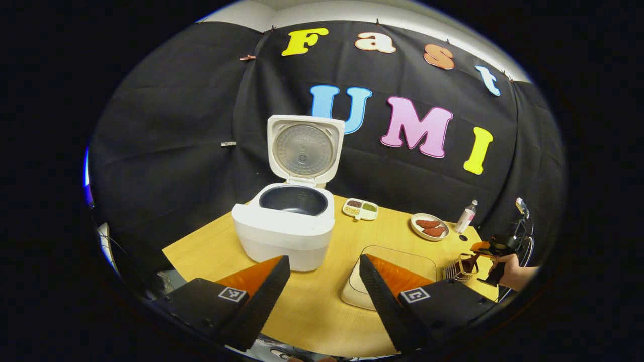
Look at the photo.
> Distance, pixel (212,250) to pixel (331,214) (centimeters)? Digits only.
38.9
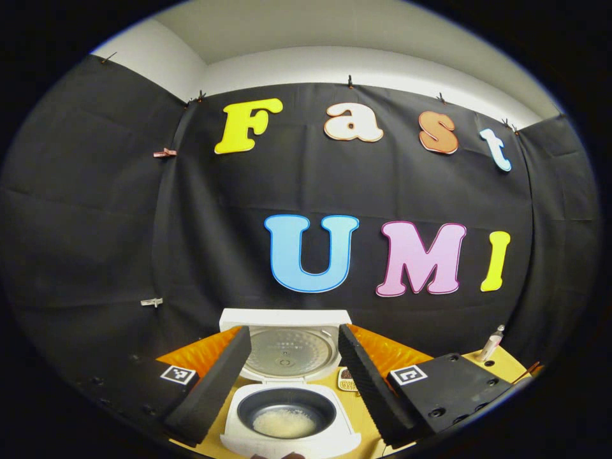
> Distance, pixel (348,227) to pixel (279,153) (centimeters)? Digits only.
39.6
